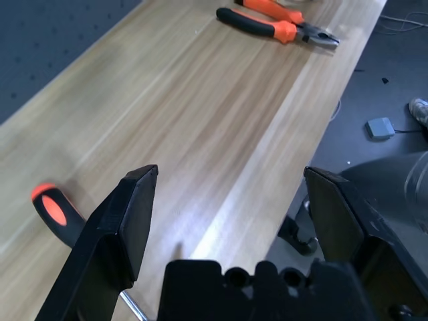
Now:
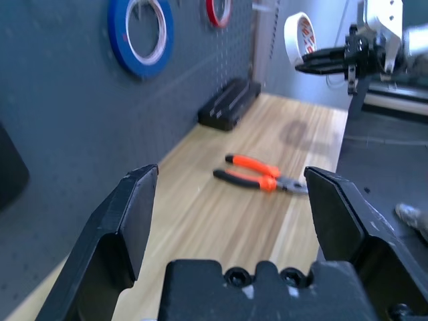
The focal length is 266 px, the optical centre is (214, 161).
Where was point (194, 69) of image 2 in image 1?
out of view
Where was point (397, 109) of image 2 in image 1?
out of view
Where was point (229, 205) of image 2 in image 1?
[232, 54]
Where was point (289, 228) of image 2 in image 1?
[304, 86]
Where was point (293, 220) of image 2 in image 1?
[310, 78]
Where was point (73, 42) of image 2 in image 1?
out of view
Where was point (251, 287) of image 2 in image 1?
on the gripper
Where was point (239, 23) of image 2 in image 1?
out of view
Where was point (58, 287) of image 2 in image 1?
on the gripper
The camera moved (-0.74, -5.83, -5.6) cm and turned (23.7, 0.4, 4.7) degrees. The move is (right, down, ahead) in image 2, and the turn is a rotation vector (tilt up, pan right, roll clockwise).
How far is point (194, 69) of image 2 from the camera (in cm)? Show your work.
Same point in image 1: out of view, so can't triangulate
Depth ~ 49.5 cm
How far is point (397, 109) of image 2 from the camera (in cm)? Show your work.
Same point in image 1: out of view, so can't triangulate
Depth ~ 175.9 cm
